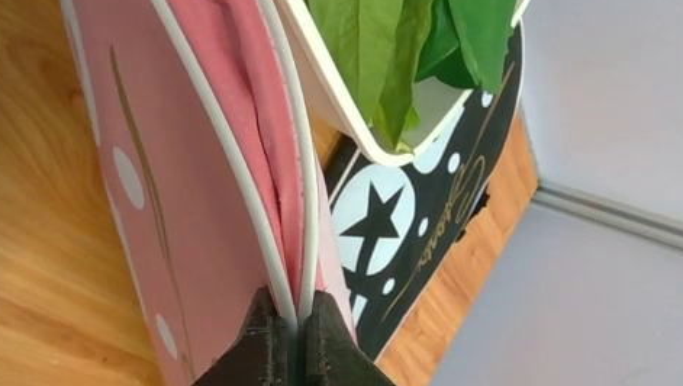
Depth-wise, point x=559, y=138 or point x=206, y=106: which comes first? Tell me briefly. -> Of point x=559, y=138 and point x=206, y=106, the shallower in depth is point x=206, y=106.
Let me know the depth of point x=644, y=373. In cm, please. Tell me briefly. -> In camera coordinates, point x=644, y=373 has a depth of 78.4 cm.
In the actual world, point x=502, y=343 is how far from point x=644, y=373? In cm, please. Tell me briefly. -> The 3D distance between point x=502, y=343 and point x=644, y=373 comes to 17.5 cm.
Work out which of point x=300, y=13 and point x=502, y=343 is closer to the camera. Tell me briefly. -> Point x=300, y=13 and point x=502, y=343 differ in depth, and the closer of them is point x=300, y=13.
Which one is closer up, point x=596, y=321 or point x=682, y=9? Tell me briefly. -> Comparing point x=596, y=321 with point x=682, y=9, the nearer to the camera is point x=682, y=9.
